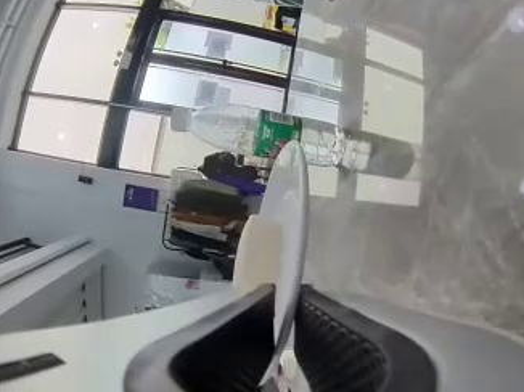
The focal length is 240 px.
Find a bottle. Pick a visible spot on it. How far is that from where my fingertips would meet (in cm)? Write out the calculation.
Where the fingertips would meet: pixel (268, 283), depth: about 10.7 cm
Bottle: pixel (238, 129), depth: about 29.1 cm
Ahead = object depth - fingertip depth = 29.1 - 10.7 = 18.4 cm
Right of the fingertips: about -4.7 cm
Down from the fingertips: about -10.1 cm
Straight-line distance = sqrt(ahead^2 + right^2 + down^2) = sqrt(18.4^2 + (-4.7)^2 + (-10.1)^2) = 21.5 cm
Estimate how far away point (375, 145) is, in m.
0.263
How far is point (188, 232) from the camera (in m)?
2.659
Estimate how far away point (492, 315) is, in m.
0.104
